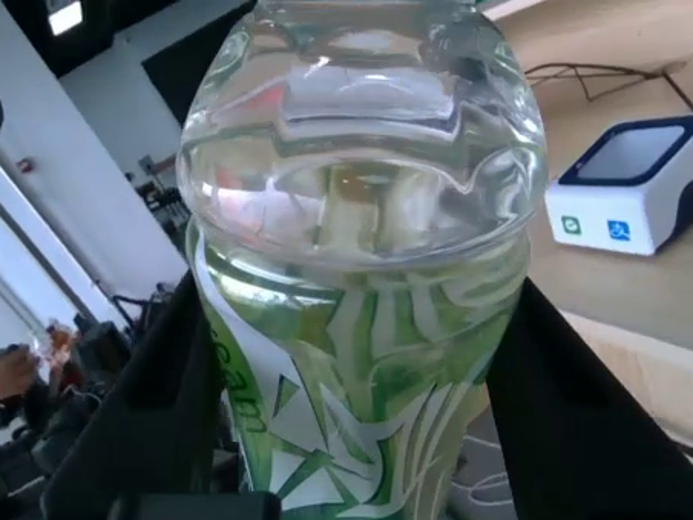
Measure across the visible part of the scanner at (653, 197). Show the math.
Real span ≈ 10.9 cm
Endpoints: (601, 136), (682, 231)
Span in pixels = √((682 - 601)² + (231 - 136)²) = 125 px
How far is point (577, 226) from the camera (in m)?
0.421
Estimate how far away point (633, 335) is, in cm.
34.7
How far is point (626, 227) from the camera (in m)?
0.384
